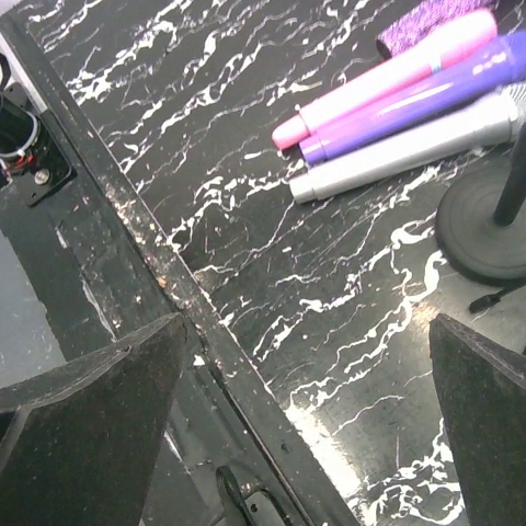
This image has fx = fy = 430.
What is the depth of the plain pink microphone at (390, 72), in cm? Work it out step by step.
True size: about 23.4 cm
Opposite edges: (273, 132), (495, 20)
Apparent size = sqrt((495 - 273)^2 + (132 - 20)^2) = 249 px
Depth = focal length * true size / apparent size = 430 * 23.4 / 249 = 40.4 cm
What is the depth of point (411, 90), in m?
0.403
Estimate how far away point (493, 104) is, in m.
0.368
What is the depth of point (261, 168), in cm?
45.2
